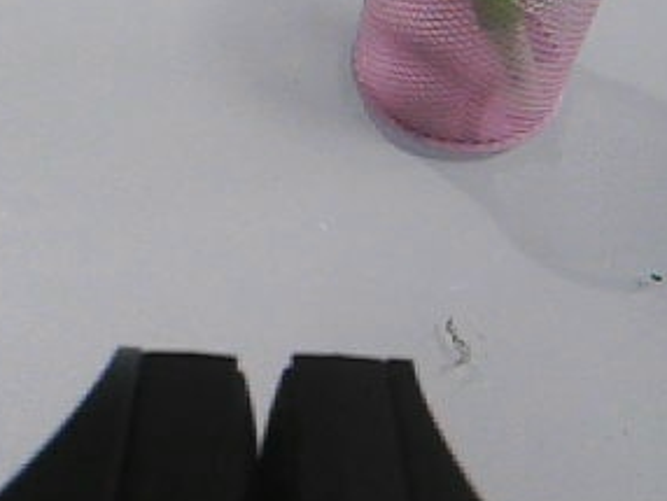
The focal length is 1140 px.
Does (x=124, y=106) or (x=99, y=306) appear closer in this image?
(x=99, y=306)

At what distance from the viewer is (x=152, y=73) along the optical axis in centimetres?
42.7

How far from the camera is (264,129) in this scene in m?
0.418

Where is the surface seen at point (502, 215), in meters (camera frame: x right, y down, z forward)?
(0.060, -0.013, 0.409)

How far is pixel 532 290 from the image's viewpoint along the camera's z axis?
15.54 inches

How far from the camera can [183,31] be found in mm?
438

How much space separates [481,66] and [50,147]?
0.155 m

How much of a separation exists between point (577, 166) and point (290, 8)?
12.7 centimetres

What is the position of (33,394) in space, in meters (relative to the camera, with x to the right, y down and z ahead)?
(-0.094, 0.045, 0.356)

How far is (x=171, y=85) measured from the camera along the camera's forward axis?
0.425 meters

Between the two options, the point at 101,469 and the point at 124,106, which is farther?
the point at 124,106

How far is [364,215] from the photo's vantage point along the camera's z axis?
403mm

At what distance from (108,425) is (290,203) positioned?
11.98 inches

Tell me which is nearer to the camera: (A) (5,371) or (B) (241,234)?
(A) (5,371)

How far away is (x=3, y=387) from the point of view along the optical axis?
0.357 meters

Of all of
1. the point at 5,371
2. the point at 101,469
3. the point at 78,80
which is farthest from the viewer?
the point at 78,80

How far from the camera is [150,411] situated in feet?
0.343

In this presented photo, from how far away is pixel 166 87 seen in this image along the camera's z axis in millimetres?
424

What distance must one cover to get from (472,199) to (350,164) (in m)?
0.045

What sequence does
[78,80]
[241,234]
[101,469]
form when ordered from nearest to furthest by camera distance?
[101,469] < [241,234] < [78,80]

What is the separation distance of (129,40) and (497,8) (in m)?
0.152

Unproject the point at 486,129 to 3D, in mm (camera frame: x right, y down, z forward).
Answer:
(54, -43, 410)

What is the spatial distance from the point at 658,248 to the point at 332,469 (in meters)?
0.333
